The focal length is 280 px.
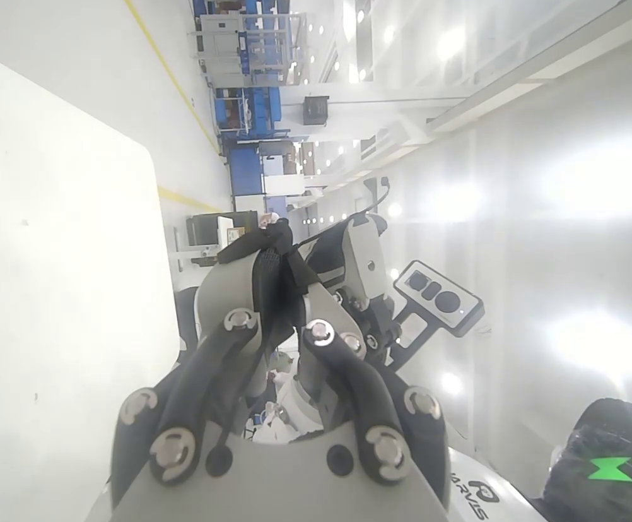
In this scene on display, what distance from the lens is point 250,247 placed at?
12.3cm

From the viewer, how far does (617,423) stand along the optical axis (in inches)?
19.11

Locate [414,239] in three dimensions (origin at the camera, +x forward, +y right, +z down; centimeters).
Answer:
(589.0, 191.4, -43.3)

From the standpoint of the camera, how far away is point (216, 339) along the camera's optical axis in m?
0.088

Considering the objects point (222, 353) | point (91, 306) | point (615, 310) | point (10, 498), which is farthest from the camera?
point (615, 310)

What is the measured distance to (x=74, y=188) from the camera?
15.85 inches

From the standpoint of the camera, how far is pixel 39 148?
33.8 cm

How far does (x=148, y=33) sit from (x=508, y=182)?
471.9 centimetres

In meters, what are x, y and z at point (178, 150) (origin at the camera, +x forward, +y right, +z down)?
(3.125, -1.623, -1.292)

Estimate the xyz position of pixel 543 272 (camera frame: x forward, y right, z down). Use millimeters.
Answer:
(3944, 2867, 144)

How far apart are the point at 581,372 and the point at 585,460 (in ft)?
14.048

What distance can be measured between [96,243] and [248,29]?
561.8cm

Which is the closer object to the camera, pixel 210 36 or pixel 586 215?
pixel 586 215

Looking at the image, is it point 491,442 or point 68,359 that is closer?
point 68,359

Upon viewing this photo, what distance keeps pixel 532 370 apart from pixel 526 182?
2.511m

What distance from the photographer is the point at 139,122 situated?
7.030 feet

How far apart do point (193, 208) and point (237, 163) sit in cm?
315.0

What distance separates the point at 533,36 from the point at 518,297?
319.9 cm

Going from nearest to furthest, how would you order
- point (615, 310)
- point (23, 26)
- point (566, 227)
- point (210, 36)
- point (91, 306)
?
point (91, 306)
point (23, 26)
point (615, 310)
point (566, 227)
point (210, 36)

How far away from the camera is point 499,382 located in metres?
4.503

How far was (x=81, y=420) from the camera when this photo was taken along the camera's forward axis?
1.220 ft

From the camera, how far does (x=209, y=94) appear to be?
5122 mm

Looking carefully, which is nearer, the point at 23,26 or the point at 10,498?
the point at 10,498
